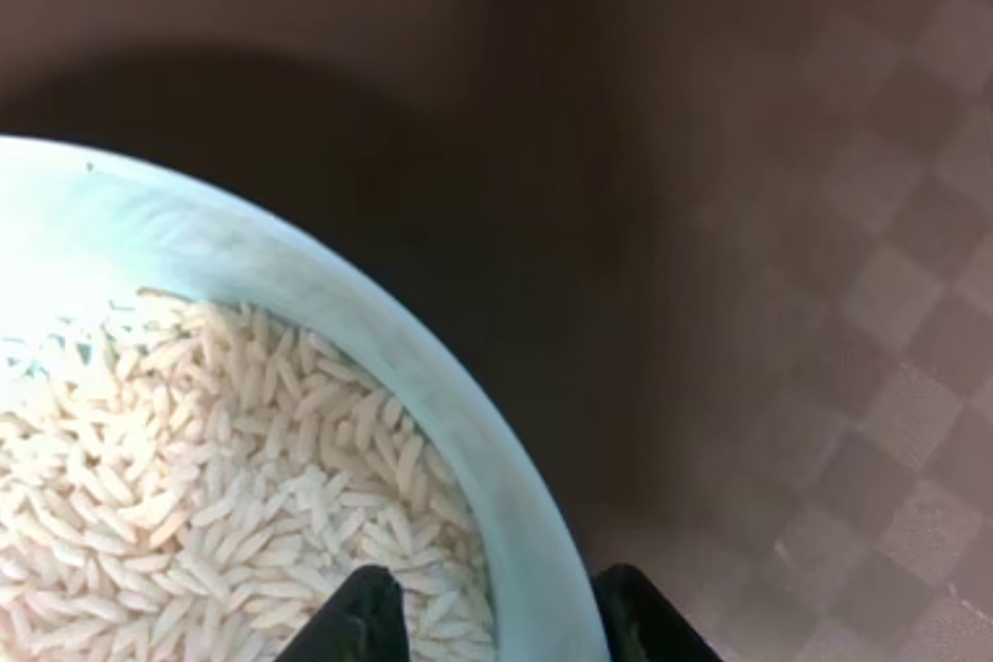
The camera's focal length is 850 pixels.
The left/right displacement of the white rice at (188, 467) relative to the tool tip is 3.7 cm left.
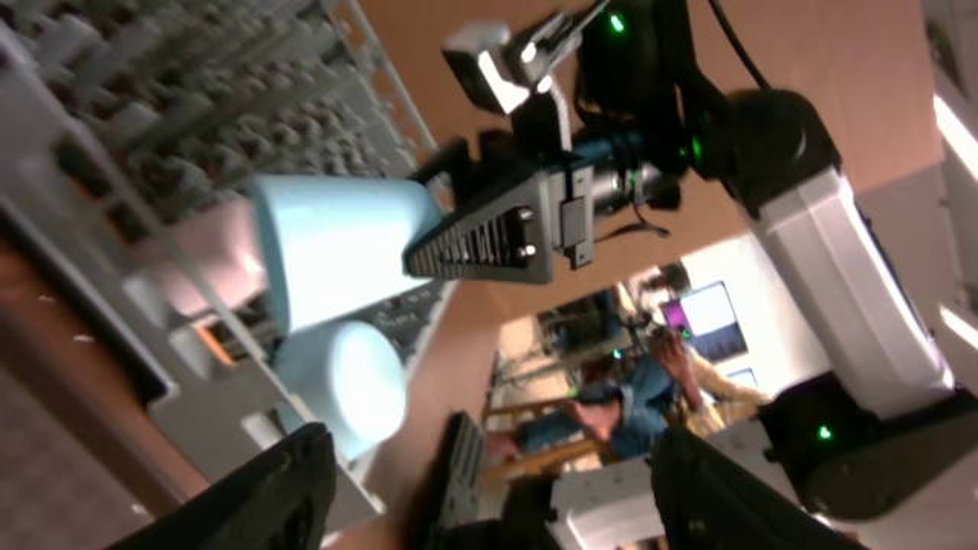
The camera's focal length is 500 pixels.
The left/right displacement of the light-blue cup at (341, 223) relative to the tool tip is 6.5 cm left.
